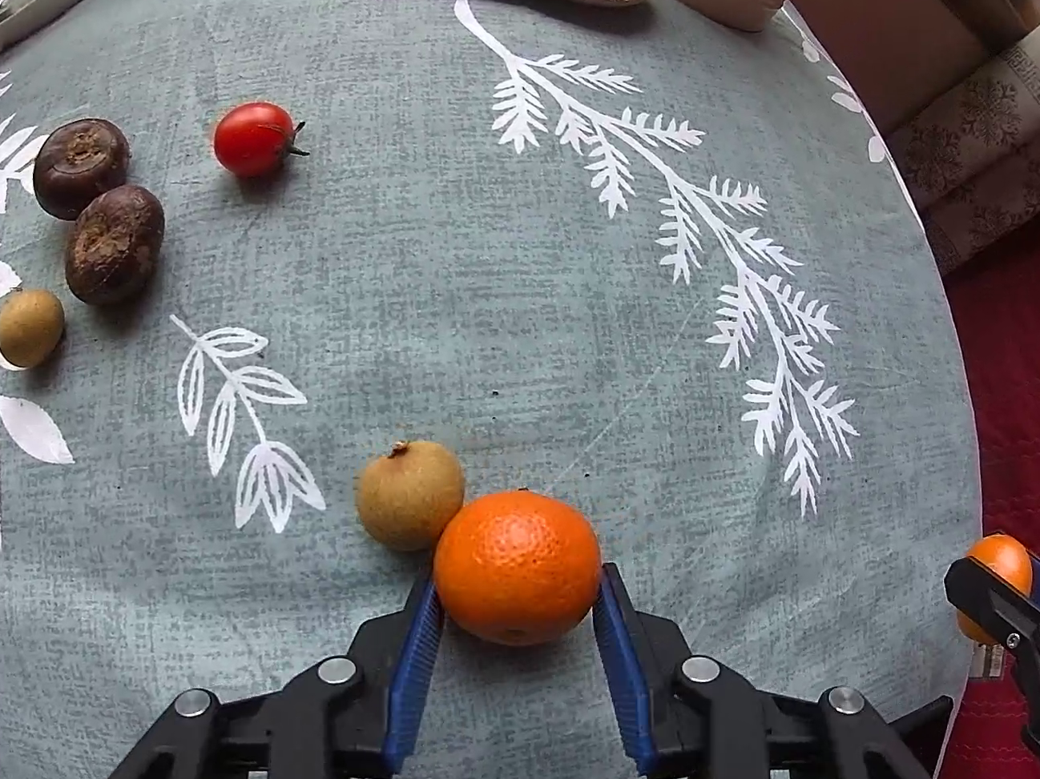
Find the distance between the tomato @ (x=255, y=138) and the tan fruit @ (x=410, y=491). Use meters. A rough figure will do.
It's about 0.12 meters.
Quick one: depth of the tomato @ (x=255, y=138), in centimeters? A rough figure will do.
It's 12 centimeters away.
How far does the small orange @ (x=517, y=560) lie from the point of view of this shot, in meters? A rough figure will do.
I'd estimate 0.10 meters.
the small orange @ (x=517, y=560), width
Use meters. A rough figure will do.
About 0.04 meters, judging by the image.
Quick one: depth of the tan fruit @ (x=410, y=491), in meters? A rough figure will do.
Around 0.12 meters.
